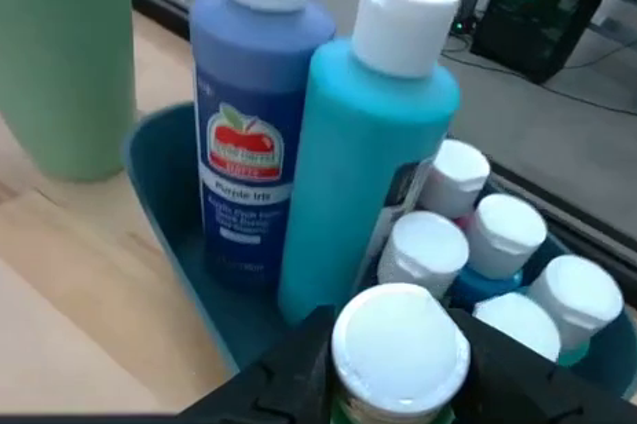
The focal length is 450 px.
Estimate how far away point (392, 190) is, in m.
0.150
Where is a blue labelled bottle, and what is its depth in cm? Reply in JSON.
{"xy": [256, 36], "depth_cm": 14.3}
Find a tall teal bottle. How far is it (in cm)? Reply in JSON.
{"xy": [381, 88], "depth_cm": 13.2}
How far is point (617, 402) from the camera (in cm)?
6.2
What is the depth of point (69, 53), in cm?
20.2
